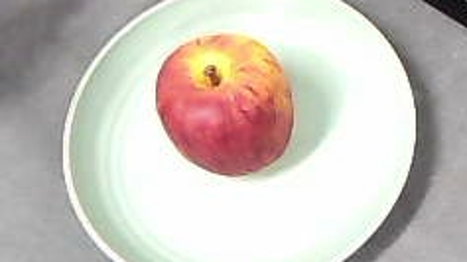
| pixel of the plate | x=330, y=178 |
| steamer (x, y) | Not in the image |
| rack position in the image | Not visible |
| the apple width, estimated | 2.8 inches |
